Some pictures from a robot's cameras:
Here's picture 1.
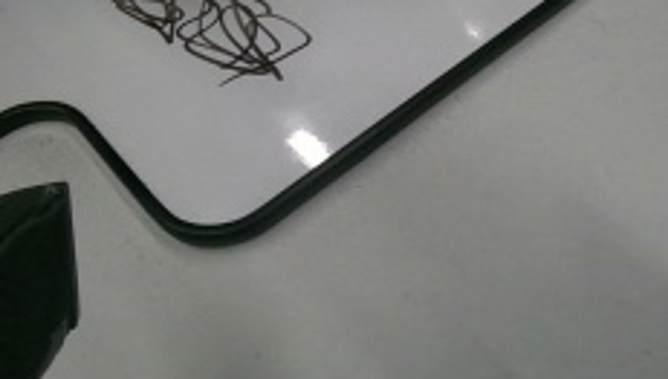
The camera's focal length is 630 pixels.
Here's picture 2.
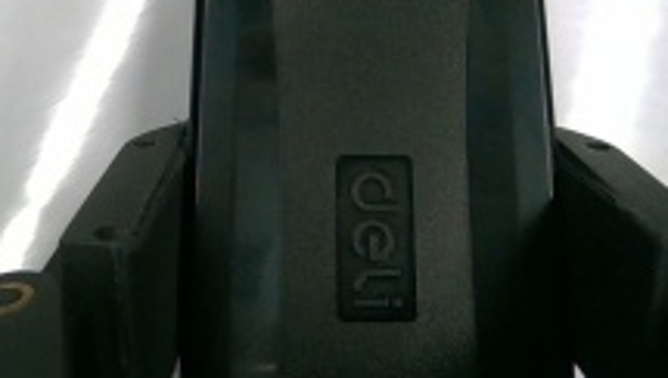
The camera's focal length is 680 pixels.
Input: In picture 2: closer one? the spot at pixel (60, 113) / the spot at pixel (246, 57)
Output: the spot at pixel (246, 57)
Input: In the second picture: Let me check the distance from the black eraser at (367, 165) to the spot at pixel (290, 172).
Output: approx. 0.9 cm
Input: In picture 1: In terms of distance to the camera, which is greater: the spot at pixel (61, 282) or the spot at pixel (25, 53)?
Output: the spot at pixel (25, 53)
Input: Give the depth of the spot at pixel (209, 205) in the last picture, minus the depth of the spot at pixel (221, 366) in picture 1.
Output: -5.7 cm
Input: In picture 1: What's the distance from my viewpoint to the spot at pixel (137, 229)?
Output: approx. 15.9 cm
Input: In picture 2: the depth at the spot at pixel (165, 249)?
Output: approx. 7.5 cm
